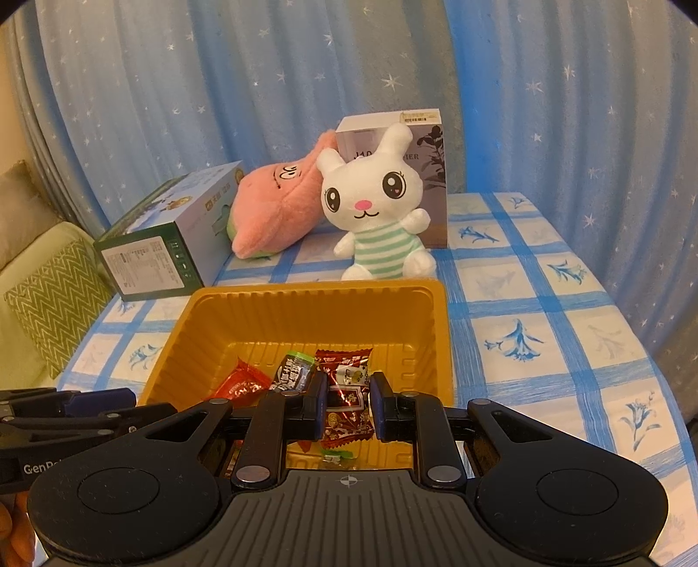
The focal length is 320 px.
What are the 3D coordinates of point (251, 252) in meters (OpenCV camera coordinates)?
(-0.132, -0.067, 0.431)

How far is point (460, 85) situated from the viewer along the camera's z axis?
0.47 metres

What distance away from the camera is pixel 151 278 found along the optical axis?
1.495 feet

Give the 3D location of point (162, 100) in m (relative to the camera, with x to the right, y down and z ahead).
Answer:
(-0.463, -0.503, 0.602)

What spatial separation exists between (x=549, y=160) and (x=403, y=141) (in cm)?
36.6

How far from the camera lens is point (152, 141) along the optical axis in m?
0.73

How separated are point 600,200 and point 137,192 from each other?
52.05 inches

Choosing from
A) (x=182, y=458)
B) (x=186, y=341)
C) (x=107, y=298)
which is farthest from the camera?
(x=107, y=298)

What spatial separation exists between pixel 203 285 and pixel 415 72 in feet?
1.59

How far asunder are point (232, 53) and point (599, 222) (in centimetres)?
86.2

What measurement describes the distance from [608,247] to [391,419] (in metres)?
0.70

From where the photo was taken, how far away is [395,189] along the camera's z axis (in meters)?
0.34

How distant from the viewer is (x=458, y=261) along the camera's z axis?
425mm

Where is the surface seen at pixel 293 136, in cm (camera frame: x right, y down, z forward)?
(-11.9, -36.1, 64.2)

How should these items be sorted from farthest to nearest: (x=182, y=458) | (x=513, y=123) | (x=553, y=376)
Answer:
1. (x=513, y=123)
2. (x=553, y=376)
3. (x=182, y=458)

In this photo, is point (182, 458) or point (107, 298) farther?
point (107, 298)

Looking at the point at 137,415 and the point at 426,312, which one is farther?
the point at 426,312

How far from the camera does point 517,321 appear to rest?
0.33m

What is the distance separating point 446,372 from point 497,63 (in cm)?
55.2

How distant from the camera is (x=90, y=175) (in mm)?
880

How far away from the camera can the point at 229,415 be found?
8.4cm

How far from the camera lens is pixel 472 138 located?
0.53m

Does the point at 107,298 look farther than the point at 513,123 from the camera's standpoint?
Yes
